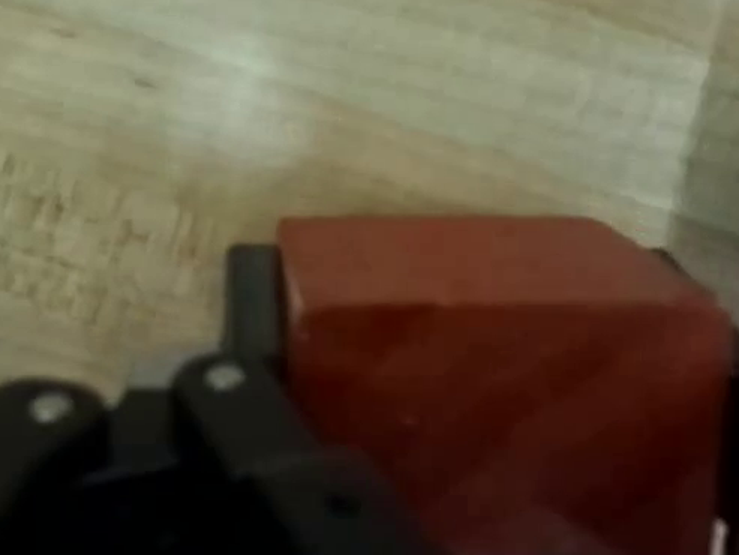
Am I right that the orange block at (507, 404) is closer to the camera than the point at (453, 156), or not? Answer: yes
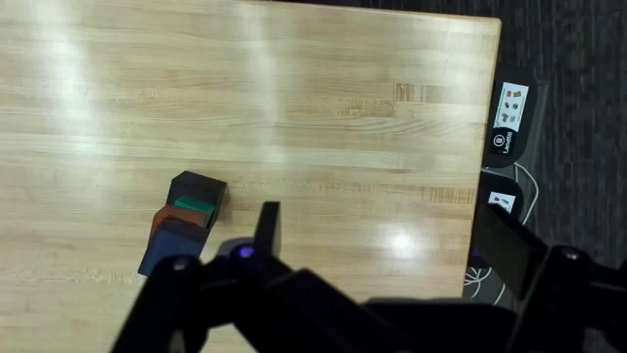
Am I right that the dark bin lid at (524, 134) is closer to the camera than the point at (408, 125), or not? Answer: no
